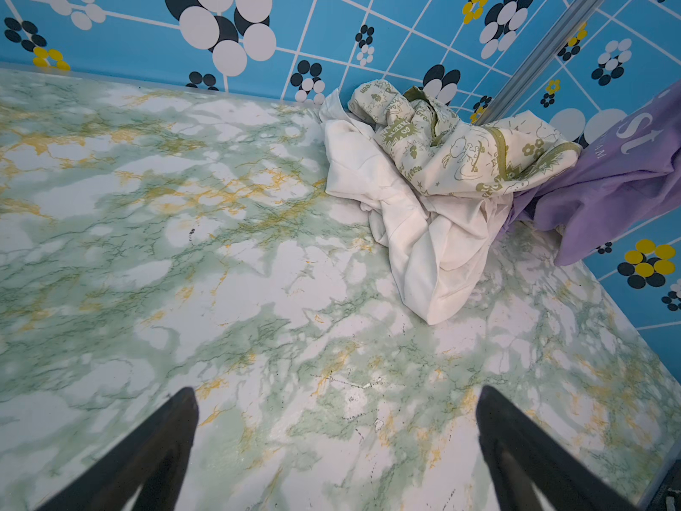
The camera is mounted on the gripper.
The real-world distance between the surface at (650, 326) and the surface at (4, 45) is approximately 119.4 cm.
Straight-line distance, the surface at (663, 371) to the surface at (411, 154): 62.2 cm.
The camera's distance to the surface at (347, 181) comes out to 42.8 cm.
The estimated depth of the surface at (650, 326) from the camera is 62.3 cm.
